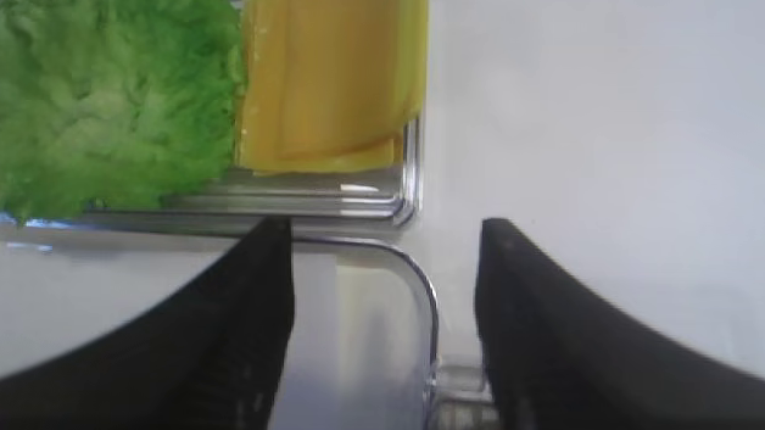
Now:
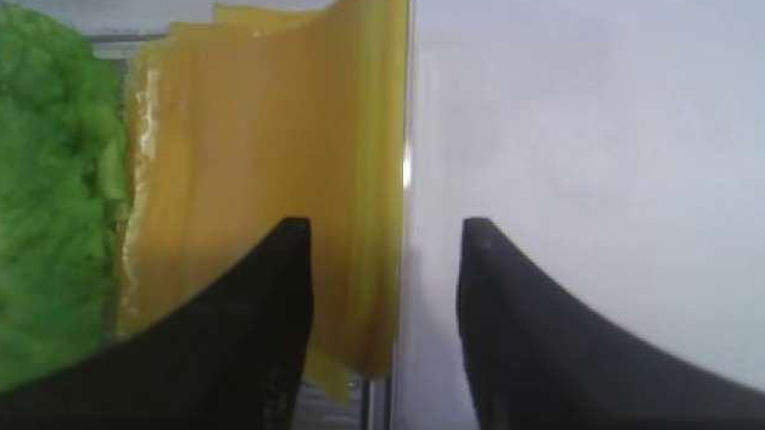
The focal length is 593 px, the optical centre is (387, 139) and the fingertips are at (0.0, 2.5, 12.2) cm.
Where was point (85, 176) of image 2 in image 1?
[220, 62]
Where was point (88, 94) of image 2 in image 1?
[218, 18]
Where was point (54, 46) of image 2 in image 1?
out of view
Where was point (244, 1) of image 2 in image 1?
out of view
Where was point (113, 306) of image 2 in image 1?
[237, 148]
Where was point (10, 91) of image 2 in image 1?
[166, 16]
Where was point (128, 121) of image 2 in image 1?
[245, 34]
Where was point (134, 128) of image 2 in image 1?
[249, 39]
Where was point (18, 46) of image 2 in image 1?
out of view
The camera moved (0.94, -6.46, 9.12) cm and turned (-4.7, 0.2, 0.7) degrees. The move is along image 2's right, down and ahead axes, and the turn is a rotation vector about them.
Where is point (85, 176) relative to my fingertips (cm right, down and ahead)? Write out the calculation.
Match in image 1: (220, 62)
Lens distortion: small
Without the rotation = (220, 62) rotated by (4.7, -0.2, -0.7) degrees = (214, 14)
Shift in y = 14 - 176 = -162 px
Pixels from centre = 14 - 139 = -125 px
Depth = (focal length · move down - pixels from centre · move ahead) / shift = (593 · (-6.46) - (-125) · 9.12) / (-162) = (-3830.78 - (-1140)) / (-162) = -2690.78 / (-162) = 16.6 cm
Right of the camera ≈ -8.3 cm
Down from the camera ≈ 1.0 cm
From the fingertips = (right, down, depth) - fingertips = (-8.3, 1.0, 16.6) - (0.0, 2.5, 12.2) = (-8.3, -1.5, 4.4) cm
Would the fingertips close on that exact spot? no
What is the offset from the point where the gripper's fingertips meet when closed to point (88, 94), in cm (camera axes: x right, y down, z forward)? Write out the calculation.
Match in image 1: (218, 18)
Lens distortion: small
Without the rotation = (218, 18) rotated by (4.7, -0.2, -0.7) degrees = (210, -32)
Shift in y = -32 - 94 = -126 px
Pixels from centre = -32 - 139 = -171 px
Depth = (focal length · move down - pixels from centre · move ahead) / shift = (593 · (-6.46) - (-171) · 9.12) / (-126) = (-3830.78 - (-1559.52)) / (-126) = -2271.26 / (-126) = 18.0 cm
Right of the camera = (x - centre x) · depth / focal length = (88 - 387) · 18.0 / 593 = -9.1 cm
Down from the camera = (y - centre y) · depth / focal length = (94 - 139) · 18.0 / 593 = -1.4 cm
From the fingertips = (right, down, depth) - fingertips = (-9.1, -1.4, 18.0) - (0.0, 2.5, 12.2) = (-9.1, -3.9, 5.8) cm
Would the fingertips close on that exact spot? no
